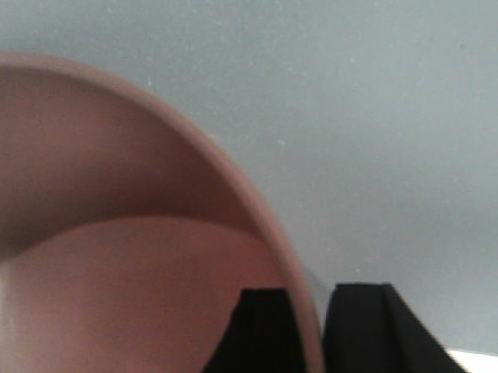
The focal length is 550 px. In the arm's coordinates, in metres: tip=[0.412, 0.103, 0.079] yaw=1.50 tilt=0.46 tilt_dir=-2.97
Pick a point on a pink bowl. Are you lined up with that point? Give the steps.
Pink bowl: at (111, 237)
Going straight down, the gripper lands at: (319, 329)
Gap right in the picture ~ -0.062 m
Gap up in the picture ~ 0.021 m
Picture right, in the arm's axes = (cos(yaw), sin(yaw)) = (cos(1.50), sin(1.50)) = (0.071, 0.997)
Picture up, in the arm's axes = (-sin(yaw), cos(yaw)) = (-0.997, 0.071)
Move = gap right * picture right + gap up * picture up = -0.062 * (0.071, 0.997) + 0.021 * (-0.997, 0.071) = (-0.025, -0.060) m
New position = tip + move = (0.412, 0.103) + (-0.025, -0.060) = (0.387, 0.043) m
Distance to move = sqrt((-0.025)**2 + (-0.060)**2) = 0.065 m
Lined up (within 0.02 m)? 0.065 >= 0.02, so no
